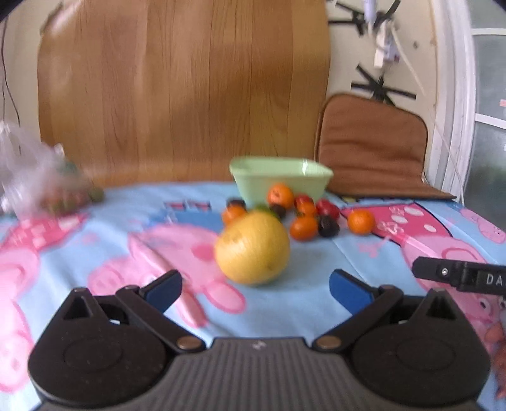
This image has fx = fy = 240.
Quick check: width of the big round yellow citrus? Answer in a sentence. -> Side to side, the width of the big round yellow citrus is about 6.3 centimetres.
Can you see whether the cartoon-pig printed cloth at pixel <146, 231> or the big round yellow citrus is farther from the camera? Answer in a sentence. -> Comparing the big round yellow citrus and the cartoon-pig printed cloth at pixel <146, 231>, the more distant object is the cartoon-pig printed cloth.
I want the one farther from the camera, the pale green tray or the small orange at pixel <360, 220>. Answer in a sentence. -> Of the pale green tray and the small orange at pixel <360, 220>, the more remote from the camera is the pale green tray.
